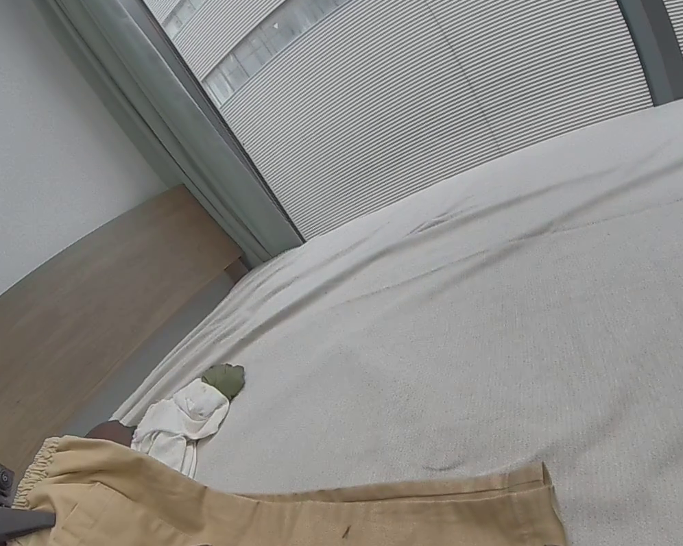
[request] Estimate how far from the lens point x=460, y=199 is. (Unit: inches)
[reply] 29.0
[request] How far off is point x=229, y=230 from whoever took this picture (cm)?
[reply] 146.4
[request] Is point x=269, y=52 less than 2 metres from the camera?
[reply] Yes.
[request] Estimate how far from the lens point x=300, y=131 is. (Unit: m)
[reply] 1.323
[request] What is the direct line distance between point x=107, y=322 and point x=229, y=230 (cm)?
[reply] 61.3
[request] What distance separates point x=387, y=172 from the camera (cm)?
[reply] 126.3
